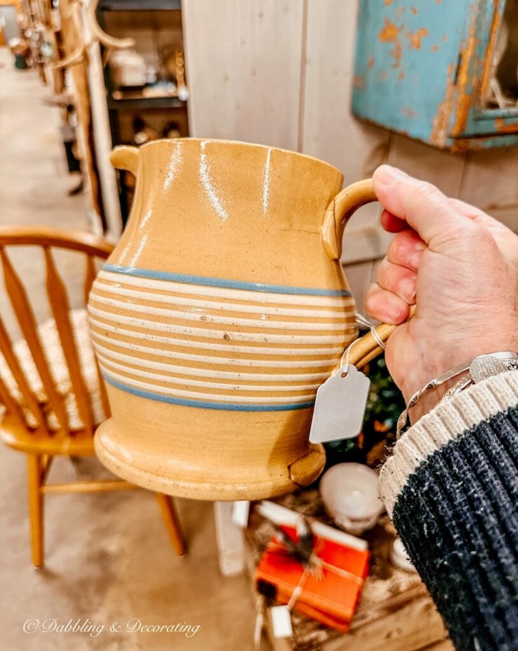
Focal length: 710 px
please estimate depth for the ceramic pitcher at pixel column 221, row 318
1: 42.3cm 2: 89.1cm
1

What's the distance between pixel column 485, row 20 and pixel column 249, row 295?
1: 146.9cm 2: 15.7cm 3: 33.0cm 4: 69.7cm
3

How far off is pixel column 492, row 360 from whoever took this picture?
1: 74.7cm 2: 123.2cm 3: 45.3cm
3

